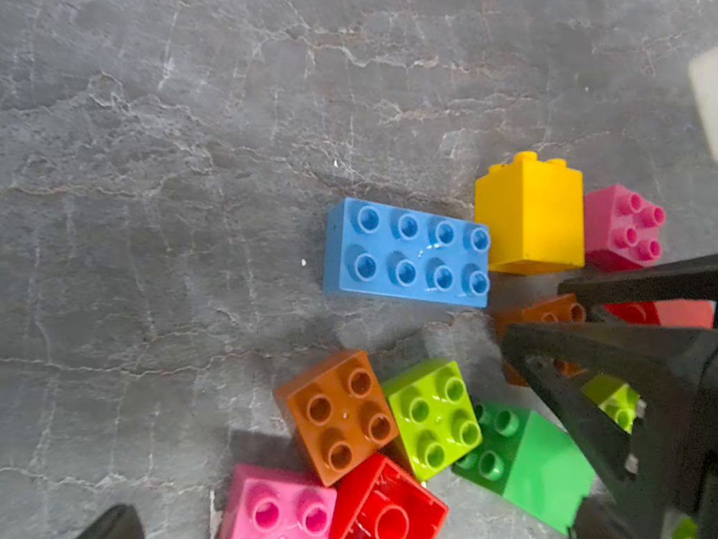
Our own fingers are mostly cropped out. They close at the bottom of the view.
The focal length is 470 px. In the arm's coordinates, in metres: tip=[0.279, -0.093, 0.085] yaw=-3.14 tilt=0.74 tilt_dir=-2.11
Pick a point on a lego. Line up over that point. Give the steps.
Lego: at (401, 253)
Going straight down, the gripper lands at: (259, 449)
Gap right in the picture: about 0.046 m
Gap up in the picture: about 0.065 m
Picture right, in the arm's axes = (cos(yaw), sin(yaw)) = (cos(-3.14), sin(-3.14)) = (-1.000, -0.002)
Picture up, in the arm's axes = (-sin(yaw), cos(yaw)) = (0.002, -1.000)
Move = gap right * picture right + gap up * picture up = 0.046 * (-1.000, -0.002) + 0.065 * (0.002, -1.000) = (-0.046, -0.065) m
Goal = tip + move = (0.279, -0.093) + (-0.046, -0.065) = (0.233, -0.158) m
Length of the move = sqrt((-0.046)^2 + (-0.065)^2) = 0.080 m
Lined up before the move (within 0.02 m)? 0.080 >= 0.02, so no
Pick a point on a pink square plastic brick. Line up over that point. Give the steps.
Pink square plastic brick: at (280, 507)
Going straight down, the gripper lands at: (259, 449)
Gap right in the picture: about 0.001 m
Gap up in the picture: about -0.012 m
Picture right, in the arm's axes = (cos(yaw), sin(yaw)) = (cos(-3.14), sin(-3.14)) = (-1.000, -0.002)
Picture up, in the arm's axes = (-sin(yaw), cos(yaw)) = (0.002, -1.000)
Move = gap right * picture right + gap up * picture up = 0.001 * (-1.000, -0.002) + (-0.012) * (0.002, -1.000) = (-0.001, 0.012) m
Goal = tip + move = (0.279, -0.093) + (-0.001, 0.012) = (0.278, -0.081) m
Length of the move = sqrt((-0.001)^2 + 0.012^2) = 0.012 m
Lined up before the move (within 0.02 m)? 0.012 < 0.02, so yes
